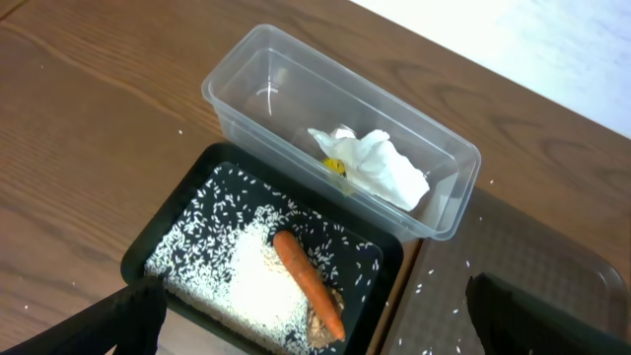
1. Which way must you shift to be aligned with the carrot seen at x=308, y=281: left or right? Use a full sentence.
Aligning the TCP with the carrot seen at x=308, y=281 requires a shift to the left.
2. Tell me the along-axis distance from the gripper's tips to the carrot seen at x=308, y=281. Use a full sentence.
Looking down the gripper's axis, the fingertips are behind the carrot seen at x=308, y=281 by 7.6 inches.
